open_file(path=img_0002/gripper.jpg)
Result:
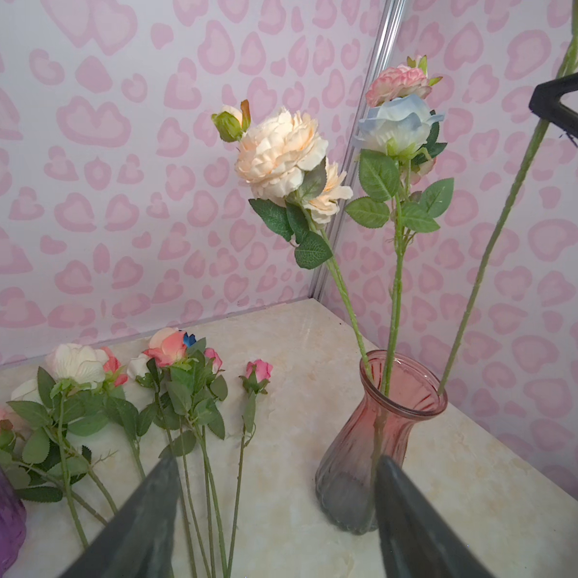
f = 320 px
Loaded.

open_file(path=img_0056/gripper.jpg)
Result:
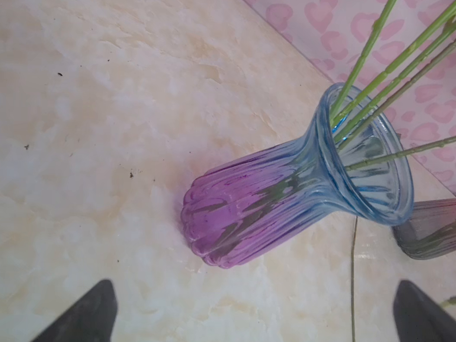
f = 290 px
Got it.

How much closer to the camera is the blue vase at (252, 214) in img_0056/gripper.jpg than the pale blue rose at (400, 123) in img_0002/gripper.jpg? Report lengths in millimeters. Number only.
76
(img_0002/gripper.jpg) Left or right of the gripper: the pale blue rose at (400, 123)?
right
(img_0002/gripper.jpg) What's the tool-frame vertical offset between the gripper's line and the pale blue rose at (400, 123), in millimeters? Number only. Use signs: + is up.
+81
